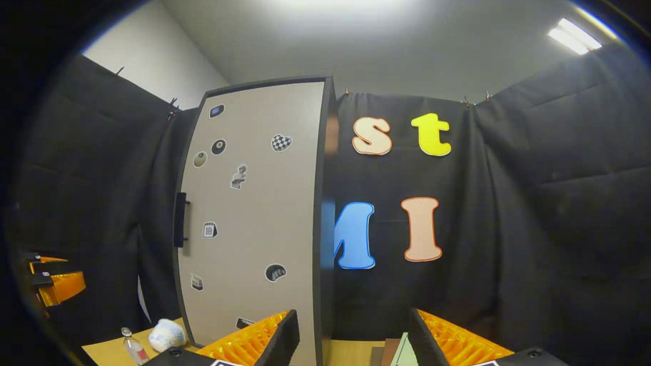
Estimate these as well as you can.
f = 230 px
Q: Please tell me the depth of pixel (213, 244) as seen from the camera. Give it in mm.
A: 471 mm.
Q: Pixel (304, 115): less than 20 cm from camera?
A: No.
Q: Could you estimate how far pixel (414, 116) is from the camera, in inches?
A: 42.9 in.
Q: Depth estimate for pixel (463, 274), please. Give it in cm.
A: 73.2 cm.
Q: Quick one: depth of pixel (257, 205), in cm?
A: 48.1 cm.
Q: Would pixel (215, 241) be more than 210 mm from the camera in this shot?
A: Yes.
